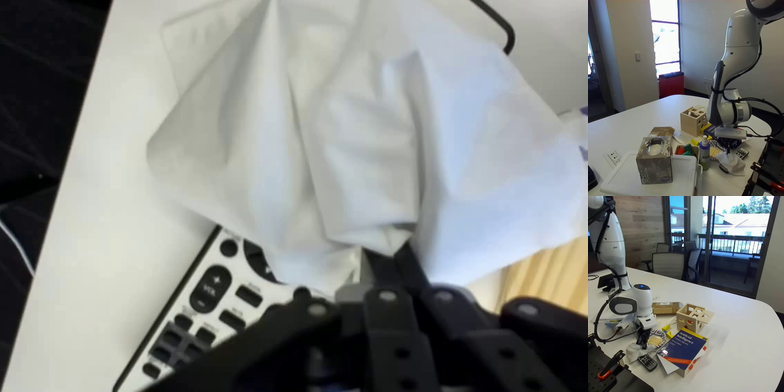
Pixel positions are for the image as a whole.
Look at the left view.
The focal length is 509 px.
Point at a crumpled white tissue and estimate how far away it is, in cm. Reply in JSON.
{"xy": [363, 126], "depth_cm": 15.2}
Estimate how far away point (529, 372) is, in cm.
9.3
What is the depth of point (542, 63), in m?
0.184
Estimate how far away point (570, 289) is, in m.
0.200
